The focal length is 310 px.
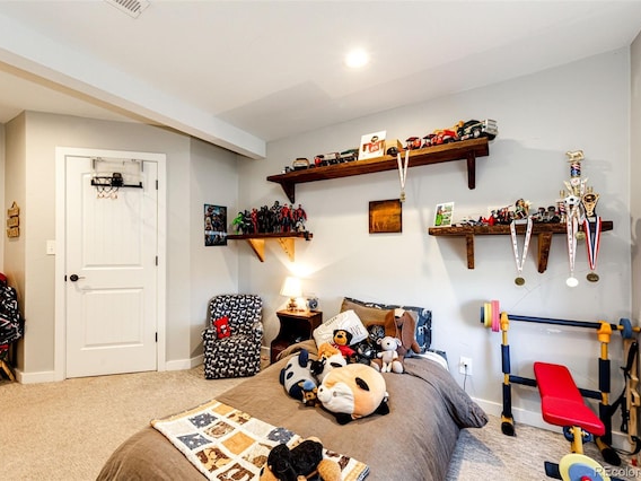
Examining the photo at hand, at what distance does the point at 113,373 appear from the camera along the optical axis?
298 cm

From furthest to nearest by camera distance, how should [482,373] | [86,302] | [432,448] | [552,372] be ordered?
[86,302]
[482,373]
[552,372]
[432,448]

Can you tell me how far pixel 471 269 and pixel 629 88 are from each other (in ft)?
4.78

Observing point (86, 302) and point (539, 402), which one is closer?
point (539, 402)

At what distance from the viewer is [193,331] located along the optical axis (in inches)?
130

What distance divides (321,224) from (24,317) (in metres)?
2.96

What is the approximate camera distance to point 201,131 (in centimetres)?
278

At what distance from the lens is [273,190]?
11.5ft

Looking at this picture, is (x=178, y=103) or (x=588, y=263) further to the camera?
(x=178, y=103)

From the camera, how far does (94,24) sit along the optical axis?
1.68 metres

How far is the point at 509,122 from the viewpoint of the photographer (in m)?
2.34

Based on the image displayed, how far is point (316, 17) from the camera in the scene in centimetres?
169

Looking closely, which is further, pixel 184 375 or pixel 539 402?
pixel 184 375

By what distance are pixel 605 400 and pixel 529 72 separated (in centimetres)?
219

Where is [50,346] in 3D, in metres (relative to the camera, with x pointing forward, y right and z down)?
(2.81, -2.58, 1.00)

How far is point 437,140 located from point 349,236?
1135 mm

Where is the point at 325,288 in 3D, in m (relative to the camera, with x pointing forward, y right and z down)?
(3.14, 0.04, 0.49)

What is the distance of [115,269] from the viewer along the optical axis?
3.01 meters

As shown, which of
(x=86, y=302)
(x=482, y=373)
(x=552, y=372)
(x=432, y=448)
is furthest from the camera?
(x=86, y=302)

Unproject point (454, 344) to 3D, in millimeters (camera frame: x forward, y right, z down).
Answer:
(2508, 1055, 829)

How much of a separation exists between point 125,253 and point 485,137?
335 centimetres

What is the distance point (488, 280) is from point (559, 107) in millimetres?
1284

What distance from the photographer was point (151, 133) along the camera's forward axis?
313 centimetres
